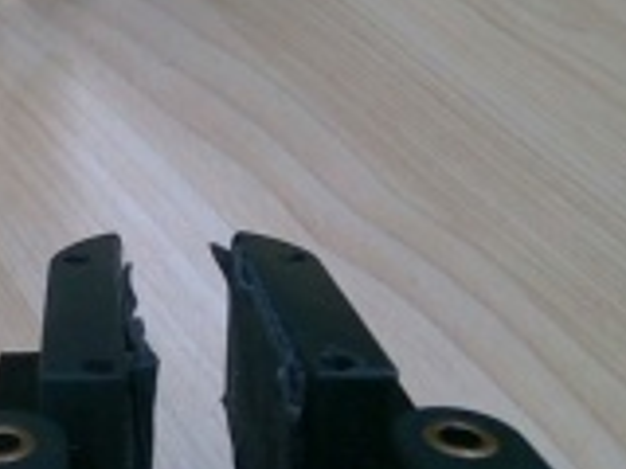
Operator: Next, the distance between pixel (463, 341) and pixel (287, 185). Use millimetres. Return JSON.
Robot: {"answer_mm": 57}
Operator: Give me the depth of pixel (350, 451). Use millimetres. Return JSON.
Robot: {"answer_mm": 77}
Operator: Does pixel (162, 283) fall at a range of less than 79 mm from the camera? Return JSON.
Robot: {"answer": false}
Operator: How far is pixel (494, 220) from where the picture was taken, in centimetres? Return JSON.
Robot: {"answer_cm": 23.3}
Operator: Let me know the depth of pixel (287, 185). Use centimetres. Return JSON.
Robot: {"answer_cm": 22.4}
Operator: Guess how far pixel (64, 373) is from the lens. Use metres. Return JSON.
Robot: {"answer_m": 0.072}
